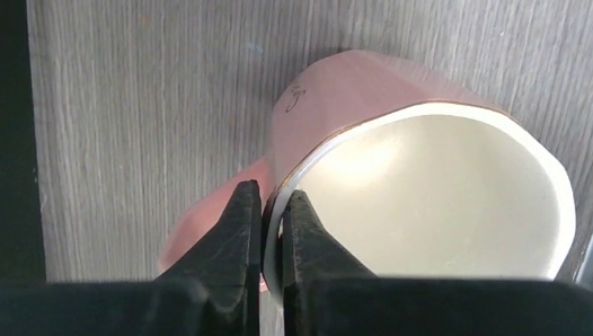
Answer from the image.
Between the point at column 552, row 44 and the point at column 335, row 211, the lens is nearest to the point at column 335, row 211.
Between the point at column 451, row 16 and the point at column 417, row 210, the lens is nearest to the point at column 417, row 210.
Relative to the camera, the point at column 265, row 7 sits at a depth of 22 cm.
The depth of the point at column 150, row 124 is 25 cm.
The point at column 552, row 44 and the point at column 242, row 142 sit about 15 cm from each other.
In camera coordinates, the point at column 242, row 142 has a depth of 25 cm.
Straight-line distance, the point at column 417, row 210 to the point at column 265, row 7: 11 cm.
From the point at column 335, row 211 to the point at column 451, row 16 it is 11 cm.
